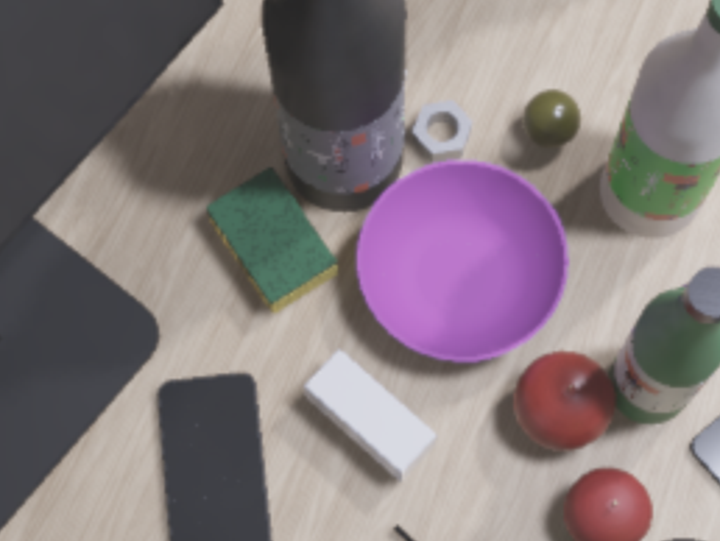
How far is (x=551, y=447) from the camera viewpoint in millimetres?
1080

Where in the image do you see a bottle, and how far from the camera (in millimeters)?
[676, 347], 962 millimeters

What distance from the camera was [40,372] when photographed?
1125mm

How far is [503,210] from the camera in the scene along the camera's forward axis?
1.148 m

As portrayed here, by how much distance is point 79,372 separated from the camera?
1.125m

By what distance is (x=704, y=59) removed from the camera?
928 mm

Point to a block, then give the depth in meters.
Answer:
(369, 416), 1.082 meters

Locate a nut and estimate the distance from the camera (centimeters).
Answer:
(442, 115), 117.6 centimeters

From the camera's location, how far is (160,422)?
1.115 meters

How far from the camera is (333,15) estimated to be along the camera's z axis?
2.993 ft

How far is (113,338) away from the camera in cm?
113.2
